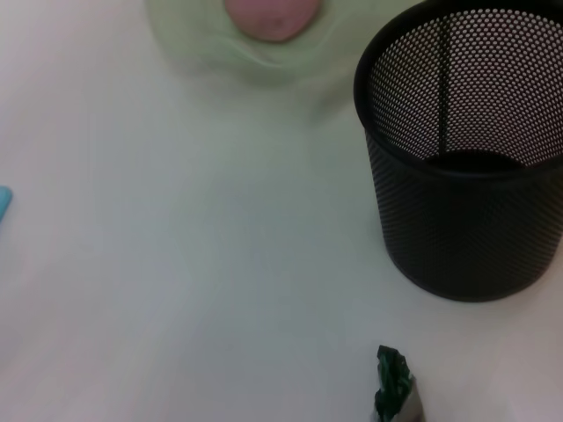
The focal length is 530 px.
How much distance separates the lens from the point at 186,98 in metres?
0.353

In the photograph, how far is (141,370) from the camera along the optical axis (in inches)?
10.27

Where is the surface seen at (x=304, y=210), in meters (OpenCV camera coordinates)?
(0.009, -0.001, 0.286)

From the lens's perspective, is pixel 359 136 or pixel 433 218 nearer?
pixel 433 218

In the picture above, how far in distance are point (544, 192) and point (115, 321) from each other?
0.692 ft

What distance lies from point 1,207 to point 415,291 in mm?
256

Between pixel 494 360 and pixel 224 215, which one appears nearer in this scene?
pixel 494 360

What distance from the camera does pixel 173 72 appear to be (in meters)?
0.370

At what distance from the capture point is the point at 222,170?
314mm

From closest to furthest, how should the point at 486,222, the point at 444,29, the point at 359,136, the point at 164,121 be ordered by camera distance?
1. the point at 486,222
2. the point at 444,29
3. the point at 359,136
4. the point at 164,121

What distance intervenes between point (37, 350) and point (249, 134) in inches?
6.53

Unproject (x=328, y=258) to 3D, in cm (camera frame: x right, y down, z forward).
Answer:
(2.1, 2.3, 26.9)

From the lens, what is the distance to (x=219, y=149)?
32.3 centimetres

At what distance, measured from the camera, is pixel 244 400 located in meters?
0.242

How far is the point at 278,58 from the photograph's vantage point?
1.107 ft

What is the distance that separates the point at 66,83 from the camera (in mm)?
390

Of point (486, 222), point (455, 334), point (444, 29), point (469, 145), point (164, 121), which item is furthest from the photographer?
point (164, 121)

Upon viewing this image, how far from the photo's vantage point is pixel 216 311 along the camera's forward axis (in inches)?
10.54

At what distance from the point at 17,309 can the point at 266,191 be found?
0.499ft

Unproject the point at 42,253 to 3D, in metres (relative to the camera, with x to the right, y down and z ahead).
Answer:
(-0.142, 0.024, 0.313)

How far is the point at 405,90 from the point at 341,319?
0.354ft

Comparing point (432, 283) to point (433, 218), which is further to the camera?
point (432, 283)

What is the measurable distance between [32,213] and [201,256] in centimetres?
12.1
